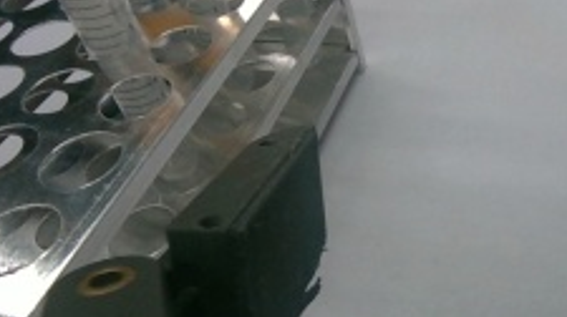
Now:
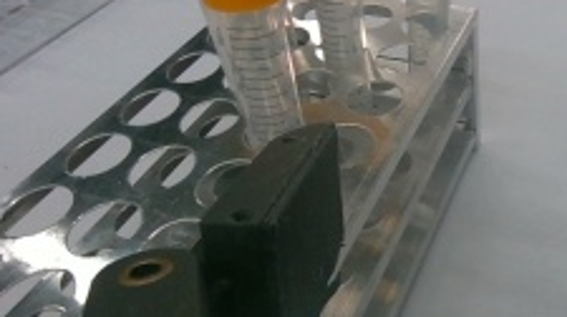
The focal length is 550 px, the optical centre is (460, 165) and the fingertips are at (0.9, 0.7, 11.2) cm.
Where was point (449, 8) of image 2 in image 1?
out of view
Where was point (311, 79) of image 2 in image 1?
out of view
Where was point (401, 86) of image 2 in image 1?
out of view
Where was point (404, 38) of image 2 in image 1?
out of view
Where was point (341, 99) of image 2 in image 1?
[182, 8]
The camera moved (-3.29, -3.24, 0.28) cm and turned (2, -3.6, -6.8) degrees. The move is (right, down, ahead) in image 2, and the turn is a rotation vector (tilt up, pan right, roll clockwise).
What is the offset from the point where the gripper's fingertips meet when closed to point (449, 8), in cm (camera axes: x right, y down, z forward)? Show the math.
In image 1: out of view, so can't triangulate
Depth by eye ≈ 21.9 cm
Right of the camera = (x - centre x) * depth / focal length = (449 - 460) * 21.9 / 550 = -0.4 cm
Down from the camera = (y - centre y) * depth / focal length = (8 - 165) * 21.9 / 550 = -6.3 cm
From the fingertips = (right, down, depth) - fingertips = (-0.4, -6.3, 21.9) - (0.9, 0.7, 11.2) = (-1.3, -7.0, 10.7) cm
Between the fingers? no
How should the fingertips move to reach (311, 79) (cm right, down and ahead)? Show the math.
In image 1: out of view, so can't triangulate
Depth by eye ≈ 18.7 cm
Right of the camera = (x - centre x) * depth / focal length = (311 - 460) * 18.7 / 550 = -5.1 cm
Down from the camera = (y - centre y) * depth / focal length = (79 - 165) * 18.7 / 550 = -2.9 cm
From the fingertips = (right, down, depth) - fingertips = (-5.1, -2.9, 18.7) - (0.9, 0.7, 11.2) = (-6.0, -3.6, 7.5) cm
Between the fingers? no
